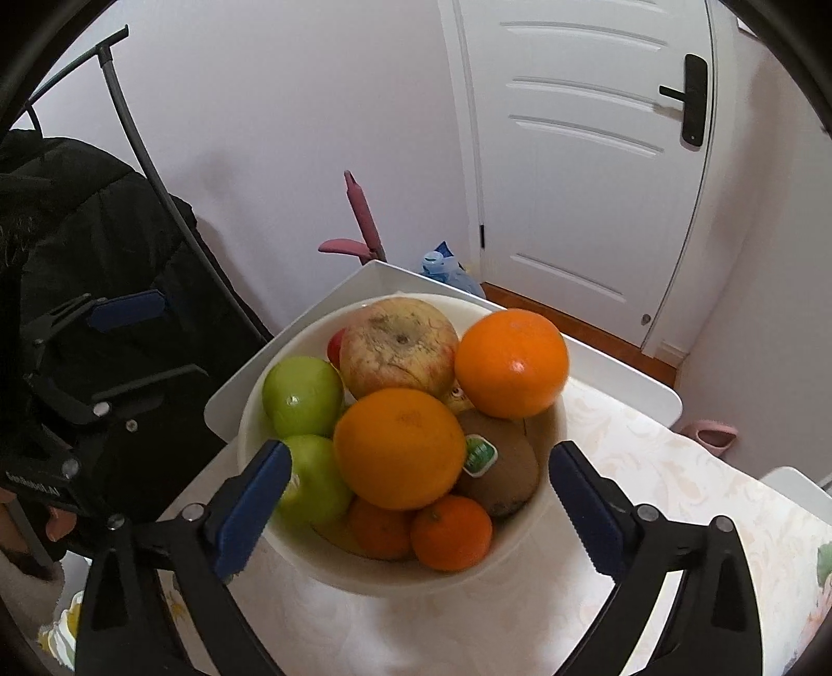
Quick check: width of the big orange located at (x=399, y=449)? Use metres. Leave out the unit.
0.057
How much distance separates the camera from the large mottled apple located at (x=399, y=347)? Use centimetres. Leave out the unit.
16.8
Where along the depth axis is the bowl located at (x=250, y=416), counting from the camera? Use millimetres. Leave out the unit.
189
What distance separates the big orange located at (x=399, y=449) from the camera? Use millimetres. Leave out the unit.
122
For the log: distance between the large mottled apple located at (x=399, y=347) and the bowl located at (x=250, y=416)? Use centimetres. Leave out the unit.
11.4
